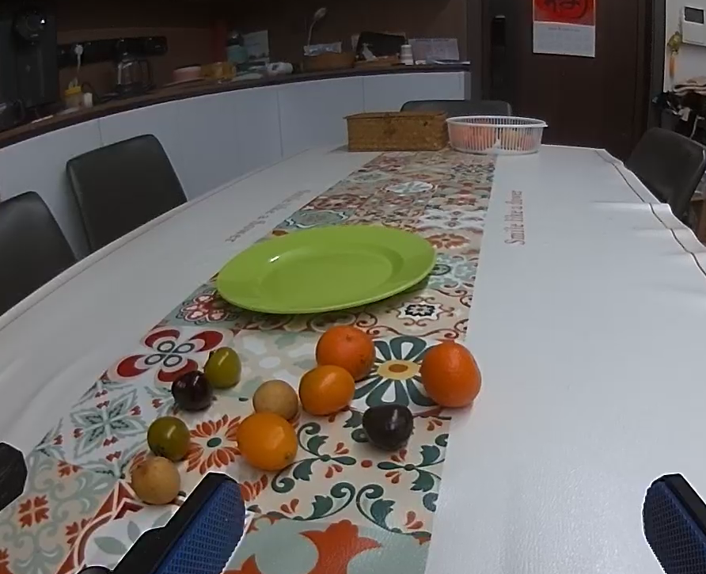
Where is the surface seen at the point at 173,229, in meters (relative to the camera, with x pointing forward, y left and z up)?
(0.766, 0.298, 0.098)

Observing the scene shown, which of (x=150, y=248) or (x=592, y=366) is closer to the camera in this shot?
(x=592, y=366)

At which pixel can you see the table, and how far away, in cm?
[596,341], 33.9 cm

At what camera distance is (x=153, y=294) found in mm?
520

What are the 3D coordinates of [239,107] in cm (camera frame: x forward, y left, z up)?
(191.6, 49.5, 74.8)

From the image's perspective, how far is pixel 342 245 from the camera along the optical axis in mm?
554

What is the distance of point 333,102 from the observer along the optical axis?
2.191 metres

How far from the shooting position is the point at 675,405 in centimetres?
25.8

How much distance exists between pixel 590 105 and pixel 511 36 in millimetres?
556

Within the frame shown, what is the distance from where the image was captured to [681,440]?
9.06 inches

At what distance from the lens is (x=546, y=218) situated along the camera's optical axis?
632mm

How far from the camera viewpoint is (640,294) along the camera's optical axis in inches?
15.86

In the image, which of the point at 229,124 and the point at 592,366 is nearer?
the point at 592,366

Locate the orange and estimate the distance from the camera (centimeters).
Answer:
(451, 373), 27.5 centimeters

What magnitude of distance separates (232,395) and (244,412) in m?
0.024

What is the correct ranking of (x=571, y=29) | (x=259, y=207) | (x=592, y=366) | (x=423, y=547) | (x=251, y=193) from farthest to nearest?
(x=571, y=29) → (x=251, y=193) → (x=259, y=207) → (x=592, y=366) → (x=423, y=547)

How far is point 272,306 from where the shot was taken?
16.08 inches

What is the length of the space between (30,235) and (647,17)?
2.678 metres

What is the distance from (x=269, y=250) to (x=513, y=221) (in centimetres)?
32.1
